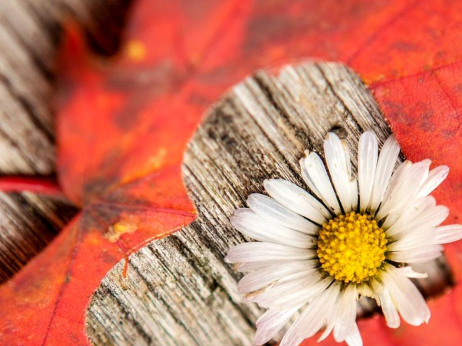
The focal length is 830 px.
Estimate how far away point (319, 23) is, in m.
0.083
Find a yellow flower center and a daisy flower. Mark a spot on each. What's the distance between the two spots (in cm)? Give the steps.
Yellow flower center: pixel (352, 247), depth: about 8.1 cm
Daisy flower: pixel (341, 242), depth: about 8.1 cm
Gap in the image plane: about 0.1 cm
Depth gap = 8.1 - 8.1 = 0.0 cm
Distance = sqrt(gap in the image plane^2 + depth gap^2) = sqrt(0.1^2 + 0.0^2) = 0.1 cm
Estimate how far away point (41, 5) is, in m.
0.092
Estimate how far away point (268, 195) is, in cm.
8.4
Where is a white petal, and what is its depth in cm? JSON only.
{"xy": [265, 252], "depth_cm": 8.3}
